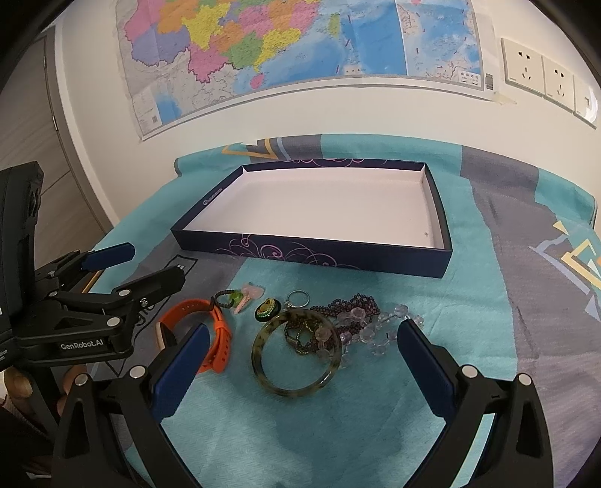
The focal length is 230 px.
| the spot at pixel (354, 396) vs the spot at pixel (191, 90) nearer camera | The spot at pixel (354, 396). |
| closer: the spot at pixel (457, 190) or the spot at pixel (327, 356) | The spot at pixel (327, 356). |
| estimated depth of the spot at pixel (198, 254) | 10.0 inches. |
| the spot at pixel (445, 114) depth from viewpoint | 10.5 inches. |
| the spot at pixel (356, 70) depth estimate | 10.9 inches. |
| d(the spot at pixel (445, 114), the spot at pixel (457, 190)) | 5.8 inches. |
